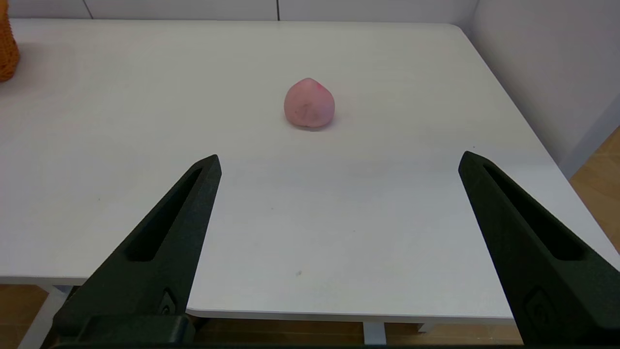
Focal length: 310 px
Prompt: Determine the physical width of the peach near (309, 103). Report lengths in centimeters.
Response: approx. 6.3 centimeters

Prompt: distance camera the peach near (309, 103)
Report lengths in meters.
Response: approx. 0.371 meters

